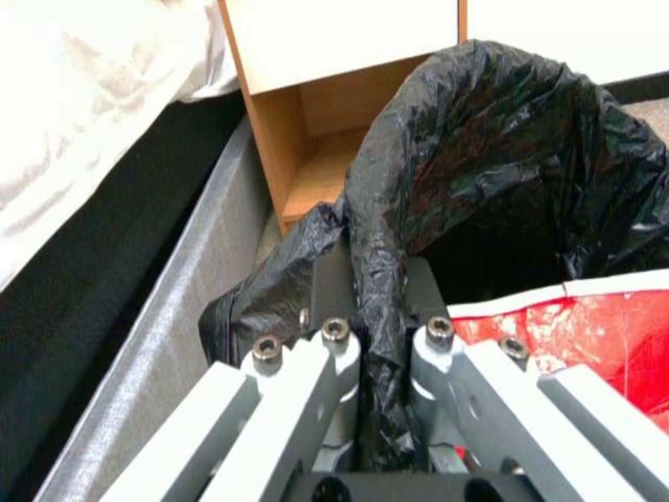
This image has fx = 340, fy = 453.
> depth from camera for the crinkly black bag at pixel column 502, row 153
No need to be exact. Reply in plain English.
The camera is 18 cm from the crinkly black bag at pixel column 502, row 153.
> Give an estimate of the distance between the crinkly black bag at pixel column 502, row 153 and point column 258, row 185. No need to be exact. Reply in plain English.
Approximately 67 cm.
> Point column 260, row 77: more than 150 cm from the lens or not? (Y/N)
N.
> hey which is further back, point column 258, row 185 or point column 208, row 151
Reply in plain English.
Looks like point column 258, row 185.
